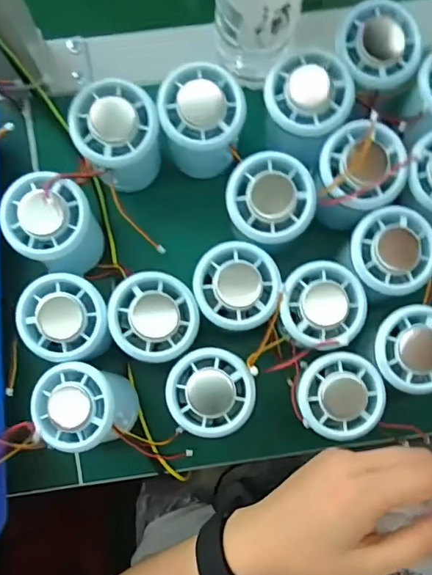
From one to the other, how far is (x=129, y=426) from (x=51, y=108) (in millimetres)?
250

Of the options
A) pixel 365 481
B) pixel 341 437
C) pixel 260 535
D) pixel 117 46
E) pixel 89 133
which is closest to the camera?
pixel 365 481

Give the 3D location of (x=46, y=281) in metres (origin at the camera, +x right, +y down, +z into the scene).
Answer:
(-0.109, -0.002, 0.320)

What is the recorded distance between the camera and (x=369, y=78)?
35.3cm

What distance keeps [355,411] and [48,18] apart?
0.582 m

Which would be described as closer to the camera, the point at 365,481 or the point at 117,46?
the point at 365,481

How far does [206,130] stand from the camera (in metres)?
0.344

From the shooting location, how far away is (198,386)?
30.3 centimetres

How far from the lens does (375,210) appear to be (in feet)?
1.086

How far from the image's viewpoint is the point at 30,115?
1.311 feet

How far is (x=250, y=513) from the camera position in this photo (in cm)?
28.2

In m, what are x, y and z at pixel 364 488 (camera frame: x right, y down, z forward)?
(0.077, 0.104, 0.232)

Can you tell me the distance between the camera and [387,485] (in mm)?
230

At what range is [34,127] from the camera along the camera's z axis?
0.400 metres

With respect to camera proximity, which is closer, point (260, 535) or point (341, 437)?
point (260, 535)

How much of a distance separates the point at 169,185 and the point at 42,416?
0.664 ft

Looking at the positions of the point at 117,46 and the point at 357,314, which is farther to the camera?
the point at 117,46

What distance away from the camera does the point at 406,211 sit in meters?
0.331

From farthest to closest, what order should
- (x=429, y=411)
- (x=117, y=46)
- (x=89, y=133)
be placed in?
(x=117, y=46), (x=429, y=411), (x=89, y=133)

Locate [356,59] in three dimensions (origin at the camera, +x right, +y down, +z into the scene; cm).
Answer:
(9.5, -14.7, 35.6)

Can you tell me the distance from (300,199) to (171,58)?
7.47 inches

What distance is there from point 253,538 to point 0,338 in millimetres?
220

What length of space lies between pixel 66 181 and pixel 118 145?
0.042m
